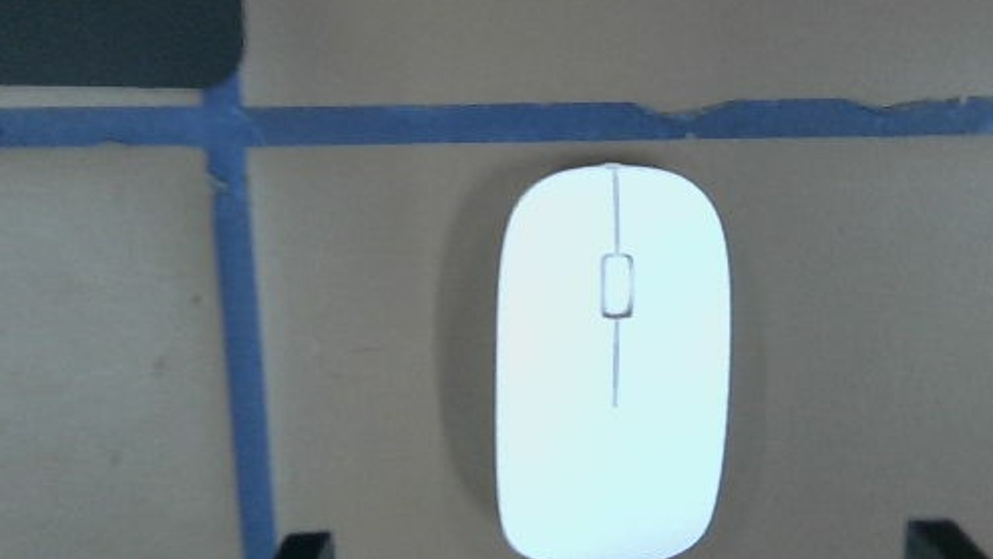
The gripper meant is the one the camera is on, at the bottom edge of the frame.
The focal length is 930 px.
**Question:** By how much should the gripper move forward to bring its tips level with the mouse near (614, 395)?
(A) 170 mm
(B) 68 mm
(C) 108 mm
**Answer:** (B)

